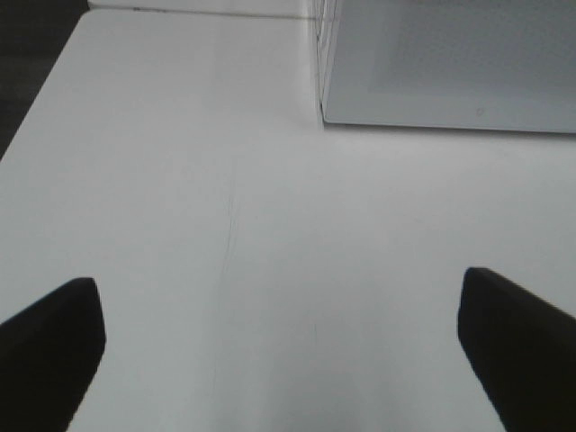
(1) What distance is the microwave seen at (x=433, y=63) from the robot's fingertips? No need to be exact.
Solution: My estimate: 16 in.
